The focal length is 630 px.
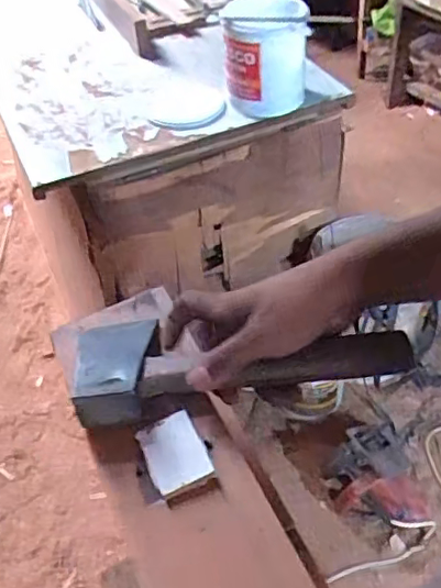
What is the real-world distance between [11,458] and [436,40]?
2007 millimetres

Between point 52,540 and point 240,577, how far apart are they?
1.19 meters

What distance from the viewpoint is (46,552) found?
1.44 metres

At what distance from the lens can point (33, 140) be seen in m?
1.32

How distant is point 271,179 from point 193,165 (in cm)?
21.4

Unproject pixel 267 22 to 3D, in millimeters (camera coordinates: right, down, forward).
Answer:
(89, -513, 1219)

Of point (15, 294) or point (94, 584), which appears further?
point (15, 294)

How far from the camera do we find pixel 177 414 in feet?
1.61

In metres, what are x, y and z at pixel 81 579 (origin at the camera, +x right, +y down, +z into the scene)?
(-0.305, 0.629, 1.375)

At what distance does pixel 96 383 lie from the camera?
19.35 inches

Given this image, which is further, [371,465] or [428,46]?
[428,46]

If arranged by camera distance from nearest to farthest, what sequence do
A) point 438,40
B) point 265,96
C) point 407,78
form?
1. point 265,96
2. point 438,40
3. point 407,78

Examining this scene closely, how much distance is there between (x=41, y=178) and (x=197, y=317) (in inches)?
33.42

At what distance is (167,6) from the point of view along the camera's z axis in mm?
1643

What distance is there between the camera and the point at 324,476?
4.716 ft

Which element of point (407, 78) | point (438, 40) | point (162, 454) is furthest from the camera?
point (407, 78)

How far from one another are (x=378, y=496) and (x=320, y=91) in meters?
0.91

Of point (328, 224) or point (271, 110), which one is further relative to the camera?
point (328, 224)

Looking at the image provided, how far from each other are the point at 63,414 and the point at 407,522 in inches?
35.97

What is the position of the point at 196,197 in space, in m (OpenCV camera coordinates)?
(-0.053, -0.211, 1.397)

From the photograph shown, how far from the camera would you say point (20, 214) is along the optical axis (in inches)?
89.05

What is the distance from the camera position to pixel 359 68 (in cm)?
266.4

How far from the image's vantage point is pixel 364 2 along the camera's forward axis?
2387 millimetres
